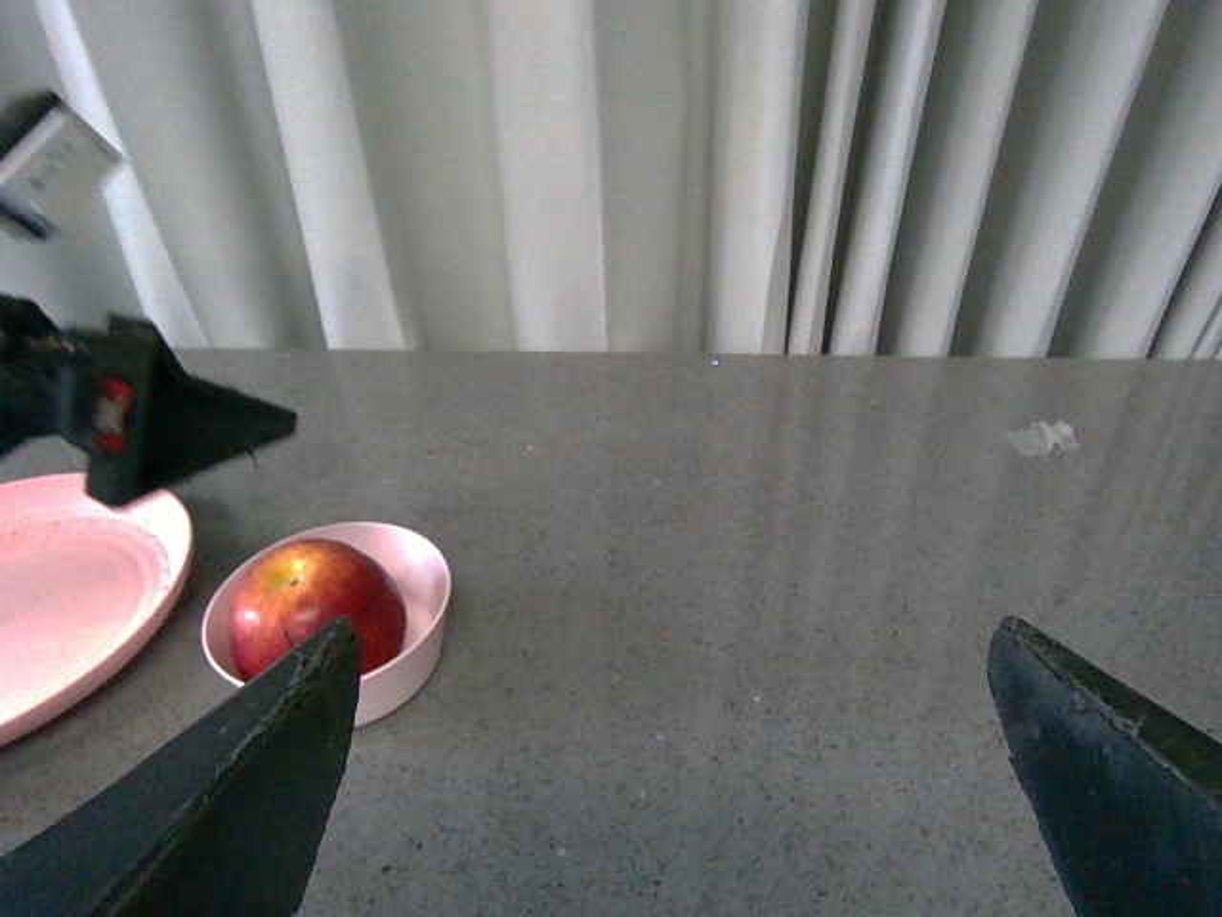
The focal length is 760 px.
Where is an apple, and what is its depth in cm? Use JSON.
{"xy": [312, 581], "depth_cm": 35.3}
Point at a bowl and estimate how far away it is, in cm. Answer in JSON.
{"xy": [413, 562], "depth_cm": 42.9}
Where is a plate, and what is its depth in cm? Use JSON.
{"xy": [90, 572], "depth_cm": 46.3}
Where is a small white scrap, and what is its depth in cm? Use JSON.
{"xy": [1041, 438], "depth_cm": 60.4}
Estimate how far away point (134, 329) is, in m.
0.289
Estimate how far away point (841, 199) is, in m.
0.635
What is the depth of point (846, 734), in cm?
36.4
